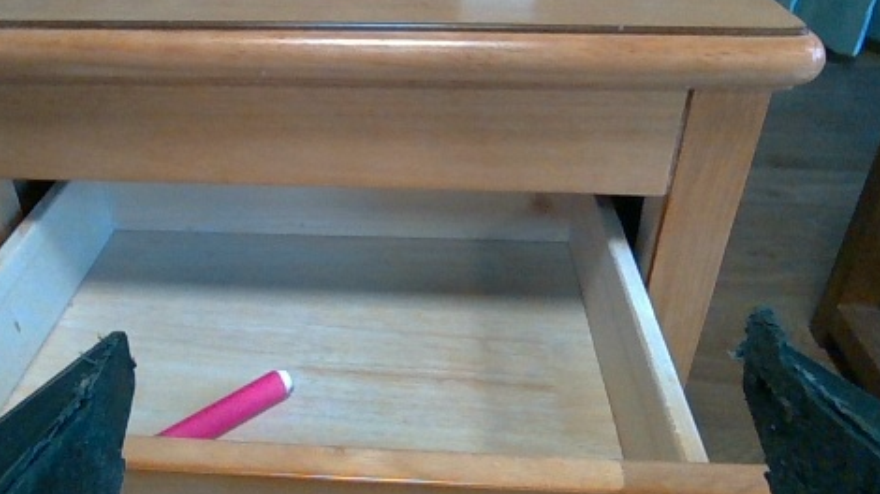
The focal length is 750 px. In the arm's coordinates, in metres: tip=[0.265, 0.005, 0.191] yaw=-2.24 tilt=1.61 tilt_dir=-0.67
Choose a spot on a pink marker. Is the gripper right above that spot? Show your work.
Pink marker: pixel (229, 403)
Spot straight below the gripper: below the picture
Error right in the picture ≈ -0.089 m
Error up in the picture ≈ 0.222 m
Picture right, in the arm's axes = (cos(yaw), sin(yaw)) = (cos(-2.24), sin(-2.24)) = (-0.620, -0.784)
Picture up, in the arm's axes = (-sin(yaw), cos(yaw)) = (0.784, -0.620)
Move = error right × picture right + error up × picture up = -0.089 × (-0.620, -0.784) + 0.222 × (0.784, -0.620) = (0.229, -0.068) m
Goal = tip + move = (0.265, 0.005) + (0.229, -0.068) = (0.494, -0.063) m
Distance to move = √(0.229² + (-0.068)²) = 0.239 m
Lined up (within 0.02 m)? 0.239 ≥ 0.02, so no
